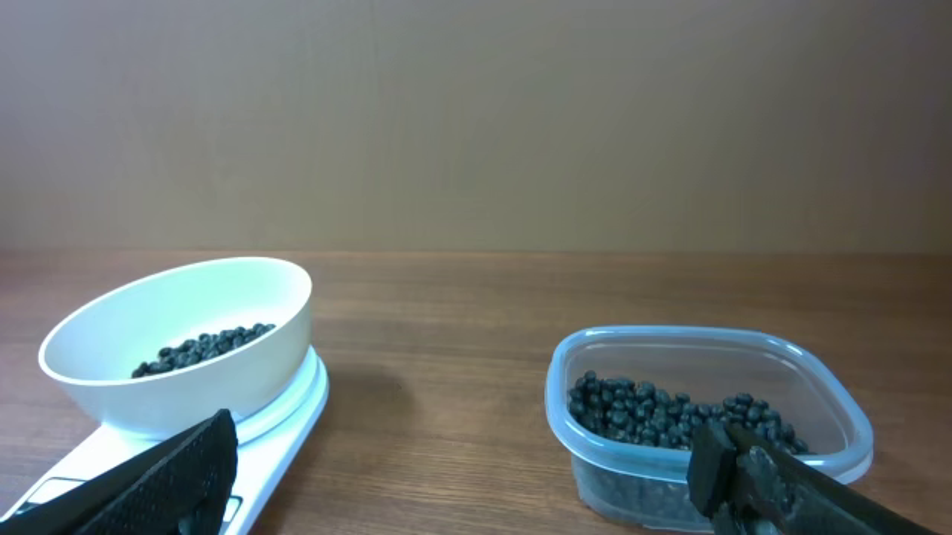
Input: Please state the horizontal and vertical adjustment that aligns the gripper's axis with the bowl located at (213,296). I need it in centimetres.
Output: In gripper coordinates, pointing the fingers straight at the bowl located at (213,296) calls for a shift of 22.1 centimetres left and 12.1 centimetres down.
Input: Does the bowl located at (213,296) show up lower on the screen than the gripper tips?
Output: No.
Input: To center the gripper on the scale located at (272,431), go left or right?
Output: Looks like left.
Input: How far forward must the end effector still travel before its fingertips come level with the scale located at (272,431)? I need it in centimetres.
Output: 17.9 centimetres along the approach axis.
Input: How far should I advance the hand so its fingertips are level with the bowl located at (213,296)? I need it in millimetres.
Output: 287 millimetres or so.
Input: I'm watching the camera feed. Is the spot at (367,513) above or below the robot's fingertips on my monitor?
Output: In the picture, the spot at (367,513) is below the robot's fingertips.
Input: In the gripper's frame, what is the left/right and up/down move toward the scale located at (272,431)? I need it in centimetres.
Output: It's 13.7 centimetres left and 16.8 centimetres down in the gripper's frame.
